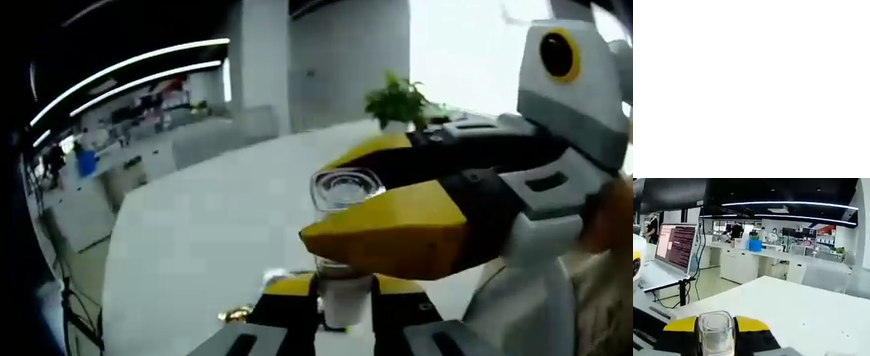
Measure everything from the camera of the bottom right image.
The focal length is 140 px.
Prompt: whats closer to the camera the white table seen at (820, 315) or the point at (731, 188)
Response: white table seen at (820, 315)

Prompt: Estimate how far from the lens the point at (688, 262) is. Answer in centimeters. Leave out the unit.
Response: 56.5

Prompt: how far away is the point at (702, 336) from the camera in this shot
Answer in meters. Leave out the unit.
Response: 0.098

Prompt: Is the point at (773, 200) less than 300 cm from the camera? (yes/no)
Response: no

